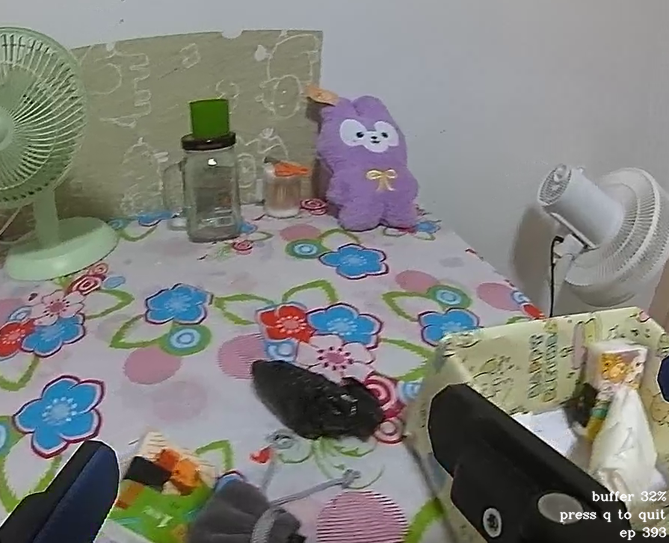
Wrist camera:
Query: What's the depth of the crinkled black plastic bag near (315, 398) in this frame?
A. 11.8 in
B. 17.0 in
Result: A
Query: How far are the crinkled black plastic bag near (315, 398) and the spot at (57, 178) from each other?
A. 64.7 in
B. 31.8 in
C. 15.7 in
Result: C
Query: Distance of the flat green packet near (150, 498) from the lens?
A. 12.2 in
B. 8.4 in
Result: B
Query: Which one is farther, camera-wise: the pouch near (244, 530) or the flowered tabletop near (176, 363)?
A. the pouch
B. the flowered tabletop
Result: B
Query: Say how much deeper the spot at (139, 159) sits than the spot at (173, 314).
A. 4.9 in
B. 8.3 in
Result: B
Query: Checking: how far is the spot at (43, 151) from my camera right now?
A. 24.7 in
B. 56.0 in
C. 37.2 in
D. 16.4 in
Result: D
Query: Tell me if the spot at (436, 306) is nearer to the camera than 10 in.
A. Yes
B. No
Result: B
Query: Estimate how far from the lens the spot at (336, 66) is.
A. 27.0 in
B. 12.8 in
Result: A
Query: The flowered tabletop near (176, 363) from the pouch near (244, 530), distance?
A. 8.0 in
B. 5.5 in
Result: A
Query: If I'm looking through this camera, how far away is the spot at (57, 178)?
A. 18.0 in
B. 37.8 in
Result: A
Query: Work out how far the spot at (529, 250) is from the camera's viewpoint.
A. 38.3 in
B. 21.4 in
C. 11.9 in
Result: A
